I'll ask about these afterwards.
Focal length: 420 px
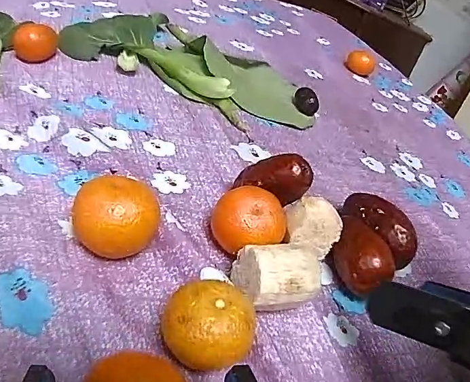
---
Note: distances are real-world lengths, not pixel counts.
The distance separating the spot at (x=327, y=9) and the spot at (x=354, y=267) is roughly 143 cm.
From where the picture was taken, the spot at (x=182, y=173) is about 23 cm away.
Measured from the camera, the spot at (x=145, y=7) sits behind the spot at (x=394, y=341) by 26 cm.
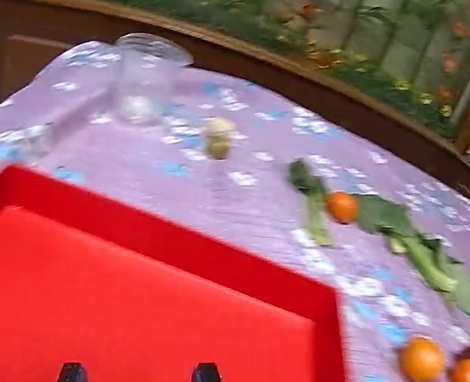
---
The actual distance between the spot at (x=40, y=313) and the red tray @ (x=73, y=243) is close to 6 cm.
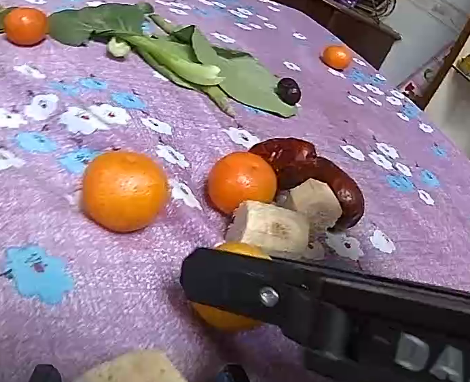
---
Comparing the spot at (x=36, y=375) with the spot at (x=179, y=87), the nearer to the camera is the spot at (x=36, y=375).
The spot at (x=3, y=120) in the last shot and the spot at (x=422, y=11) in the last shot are 178 cm apart.
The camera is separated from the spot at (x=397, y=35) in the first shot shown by 149 cm.
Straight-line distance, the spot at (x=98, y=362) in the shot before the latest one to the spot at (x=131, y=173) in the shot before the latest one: 19 cm.
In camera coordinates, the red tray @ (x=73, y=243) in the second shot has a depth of 25 cm.
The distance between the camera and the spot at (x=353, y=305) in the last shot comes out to 7 cm.
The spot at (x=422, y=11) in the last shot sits 152 cm from the camera.
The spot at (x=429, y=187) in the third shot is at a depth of 37 cm.
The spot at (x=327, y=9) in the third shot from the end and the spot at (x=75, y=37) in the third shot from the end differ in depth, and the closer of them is the spot at (x=75, y=37) in the third shot from the end.
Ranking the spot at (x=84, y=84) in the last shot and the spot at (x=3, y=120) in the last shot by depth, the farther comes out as the spot at (x=84, y=84) in the last shot.
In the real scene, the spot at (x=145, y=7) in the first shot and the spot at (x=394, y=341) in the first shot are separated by 43 cm, point to point.
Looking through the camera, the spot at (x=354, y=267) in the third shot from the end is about 19 cm away.
